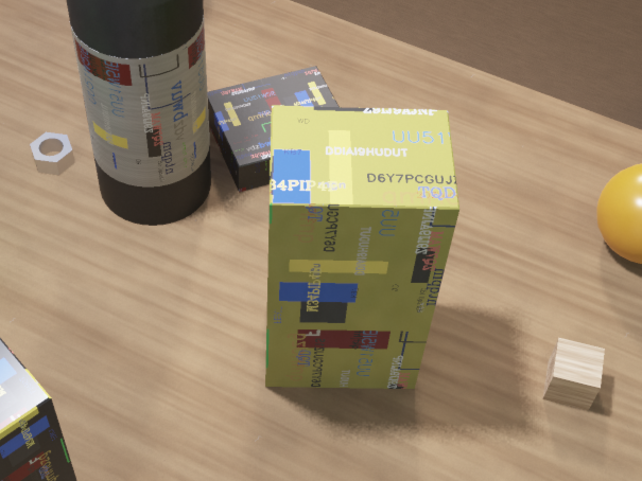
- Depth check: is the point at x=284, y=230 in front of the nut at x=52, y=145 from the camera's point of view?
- Yes.
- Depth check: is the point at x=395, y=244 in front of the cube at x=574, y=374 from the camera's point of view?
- Yes.
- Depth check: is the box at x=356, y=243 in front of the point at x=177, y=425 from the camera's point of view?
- Yes.
